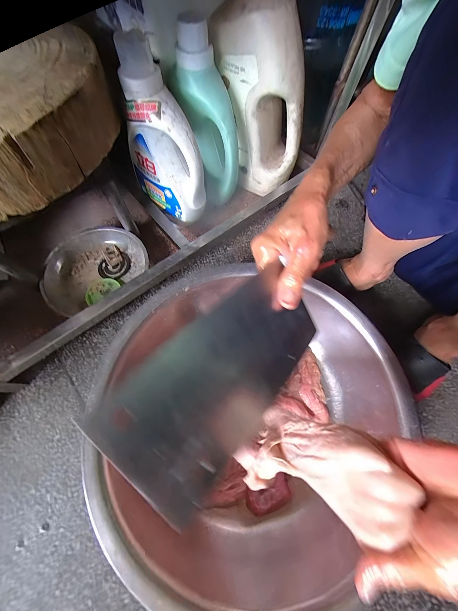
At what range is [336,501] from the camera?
0.188 metres

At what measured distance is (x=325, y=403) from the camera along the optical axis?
0.413 metres

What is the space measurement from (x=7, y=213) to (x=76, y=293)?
217 mm

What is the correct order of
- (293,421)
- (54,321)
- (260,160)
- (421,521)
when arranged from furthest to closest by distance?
(260,160), (54,321), (293,421), (421,521)

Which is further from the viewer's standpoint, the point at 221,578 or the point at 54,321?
the point at 54,321

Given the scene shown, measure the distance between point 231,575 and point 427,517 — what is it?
269 mm

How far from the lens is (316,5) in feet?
1.615

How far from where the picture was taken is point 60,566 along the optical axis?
1.075 feet

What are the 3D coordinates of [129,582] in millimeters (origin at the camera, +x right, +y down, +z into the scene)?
(-105, 290, 239)

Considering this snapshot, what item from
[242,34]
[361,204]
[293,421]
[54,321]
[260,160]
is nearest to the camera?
[293,421]

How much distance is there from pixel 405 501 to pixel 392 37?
0.396m

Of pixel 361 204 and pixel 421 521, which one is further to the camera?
pixel 361 204

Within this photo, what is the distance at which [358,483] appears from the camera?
177 millimetres

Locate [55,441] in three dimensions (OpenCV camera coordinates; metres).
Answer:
(-0.293, 0.230, 0.386)

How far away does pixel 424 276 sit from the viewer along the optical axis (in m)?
0.382

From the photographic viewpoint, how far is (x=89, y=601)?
315mm

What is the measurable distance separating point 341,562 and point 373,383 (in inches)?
9.00

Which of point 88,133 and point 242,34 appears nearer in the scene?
point 88,133

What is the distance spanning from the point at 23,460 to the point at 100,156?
1.646 ft

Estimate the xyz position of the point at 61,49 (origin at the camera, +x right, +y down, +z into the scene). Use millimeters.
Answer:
(-237, -362, 324)

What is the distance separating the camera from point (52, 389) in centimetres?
41.6

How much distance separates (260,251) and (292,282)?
0.144 ft

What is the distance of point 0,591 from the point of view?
317mm
